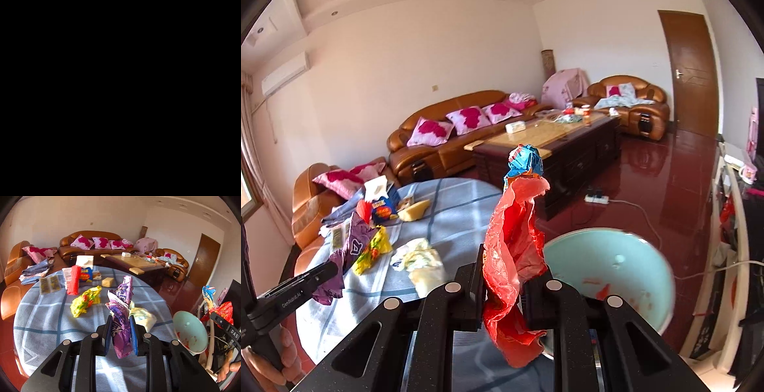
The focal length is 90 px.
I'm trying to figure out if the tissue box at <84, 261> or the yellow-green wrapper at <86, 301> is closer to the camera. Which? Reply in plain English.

From the camera's viewpoint, the closer of the tissue box at <84, 261> and the yellow-green wrapper at <86, 301> is the yellow-green wrapper.

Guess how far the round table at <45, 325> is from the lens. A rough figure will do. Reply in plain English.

The depth of the round table at <45, 325> is 18 cm.

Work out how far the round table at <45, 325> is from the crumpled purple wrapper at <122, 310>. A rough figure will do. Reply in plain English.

The vector from the round table at <45, 325> to the crumpled purple wrapper at <122, 310> has a length of 23 cm.

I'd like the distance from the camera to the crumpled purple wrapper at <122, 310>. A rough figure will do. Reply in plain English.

The crumpled purple wrapper at <122, 310> is at a depth of 11 cm.

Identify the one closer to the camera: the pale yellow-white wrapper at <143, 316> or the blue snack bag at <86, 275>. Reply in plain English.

Between the pale yellow-white wrapper at <143, 316> and the blue snack bag at <86, 275>, the one closer to the camera is the pale yellow-white wrapper.

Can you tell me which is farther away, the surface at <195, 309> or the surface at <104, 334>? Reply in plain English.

Ranking the surface at <195, 309> and the surface at <104, 334> by depth, the farther comes out as the surface at <195, 309>.

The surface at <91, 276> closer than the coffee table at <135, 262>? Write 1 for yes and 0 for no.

1

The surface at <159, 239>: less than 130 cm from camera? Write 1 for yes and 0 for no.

0

